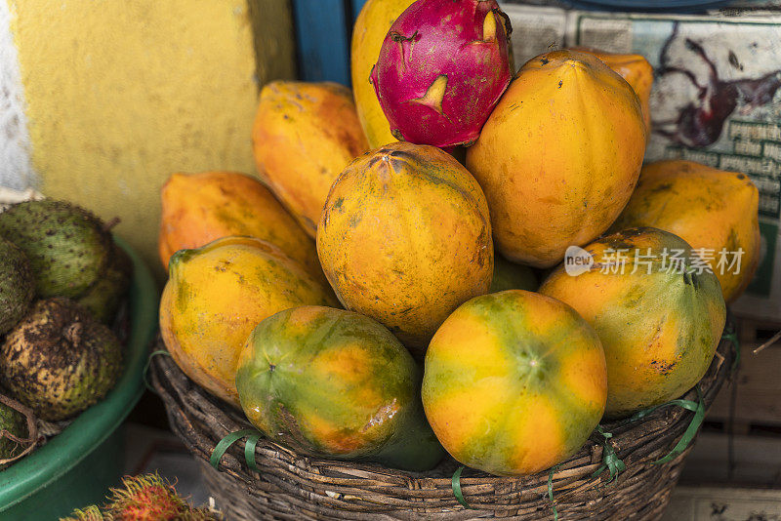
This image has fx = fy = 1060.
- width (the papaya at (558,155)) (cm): 13.3
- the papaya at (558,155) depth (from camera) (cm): 85.7
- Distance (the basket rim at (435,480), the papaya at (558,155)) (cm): 27.9
